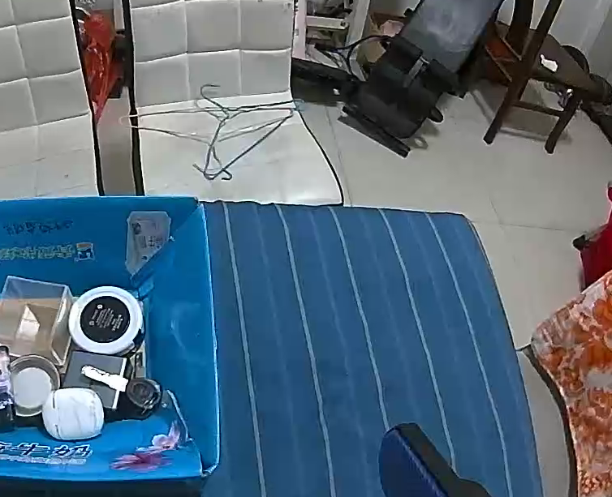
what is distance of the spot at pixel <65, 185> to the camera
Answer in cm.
95.7 cm
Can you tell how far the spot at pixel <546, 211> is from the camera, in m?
1.883 m
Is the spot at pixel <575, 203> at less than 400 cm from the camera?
yes
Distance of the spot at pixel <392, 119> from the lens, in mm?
1805 mm
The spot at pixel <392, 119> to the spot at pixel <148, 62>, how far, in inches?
39.8 in
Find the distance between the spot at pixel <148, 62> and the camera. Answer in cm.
105.4 cm
